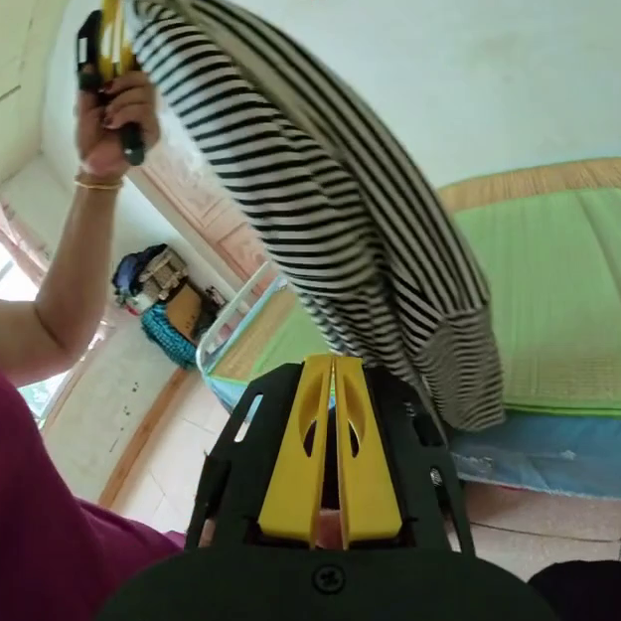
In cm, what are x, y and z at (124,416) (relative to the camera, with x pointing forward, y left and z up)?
(306.4, 250.9, -128.5)

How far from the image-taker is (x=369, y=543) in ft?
0.160

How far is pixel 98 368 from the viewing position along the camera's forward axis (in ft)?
10.067

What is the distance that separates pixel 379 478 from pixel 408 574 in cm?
2.7

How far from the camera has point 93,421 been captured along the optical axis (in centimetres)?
280.5

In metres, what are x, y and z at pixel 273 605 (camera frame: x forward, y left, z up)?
(0.031, 0.008, -0.051)

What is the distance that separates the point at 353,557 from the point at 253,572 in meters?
0.020

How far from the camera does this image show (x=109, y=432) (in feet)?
9.447

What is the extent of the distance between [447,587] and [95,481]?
4.295m

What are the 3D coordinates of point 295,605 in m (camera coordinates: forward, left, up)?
(0.031, 0.004, -0.051)

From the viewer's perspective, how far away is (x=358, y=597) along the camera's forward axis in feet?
0.105

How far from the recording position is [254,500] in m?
0.056

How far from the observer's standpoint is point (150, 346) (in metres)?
3.504

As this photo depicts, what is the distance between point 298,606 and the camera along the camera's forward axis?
0.031 metres

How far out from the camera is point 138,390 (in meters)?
3.273

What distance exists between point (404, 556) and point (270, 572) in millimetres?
27
